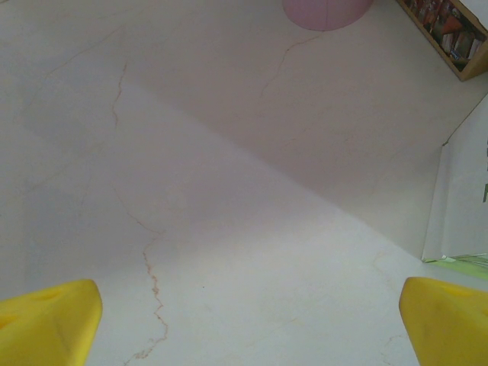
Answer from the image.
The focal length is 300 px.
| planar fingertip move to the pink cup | Right: 7 centimeters, then up: 10 centimeters |
